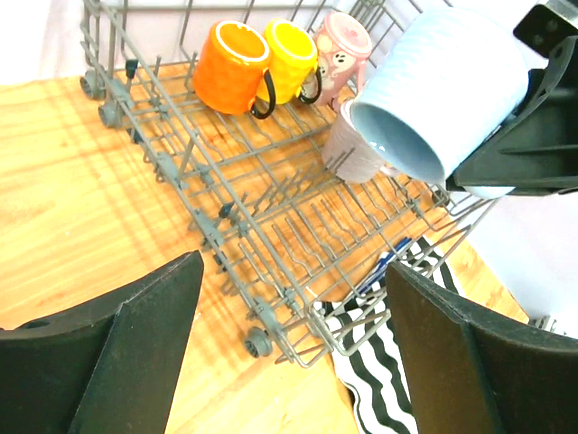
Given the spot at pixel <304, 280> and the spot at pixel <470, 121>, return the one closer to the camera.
spot at pixel <470, 121>
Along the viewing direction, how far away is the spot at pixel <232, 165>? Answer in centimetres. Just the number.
50
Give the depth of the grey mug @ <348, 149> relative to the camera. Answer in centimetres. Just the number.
49
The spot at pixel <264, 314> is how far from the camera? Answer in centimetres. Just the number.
34
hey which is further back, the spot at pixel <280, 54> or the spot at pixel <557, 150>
spot at pixel <280, 54>
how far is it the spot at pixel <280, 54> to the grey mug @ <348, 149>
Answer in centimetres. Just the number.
16
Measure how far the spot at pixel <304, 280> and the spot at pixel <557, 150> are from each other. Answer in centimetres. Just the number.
29
